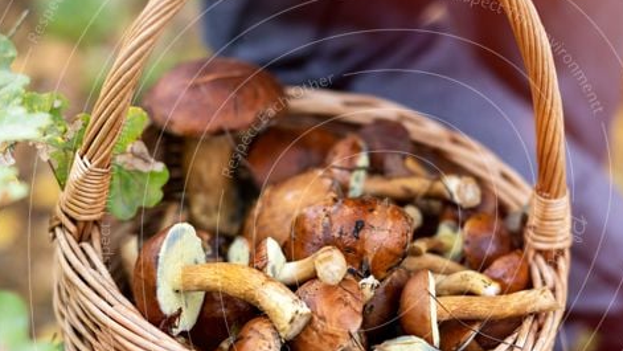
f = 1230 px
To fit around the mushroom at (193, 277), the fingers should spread 0.065 m.
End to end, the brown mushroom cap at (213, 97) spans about 0.100 m.
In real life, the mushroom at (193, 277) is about 0.115 m long.
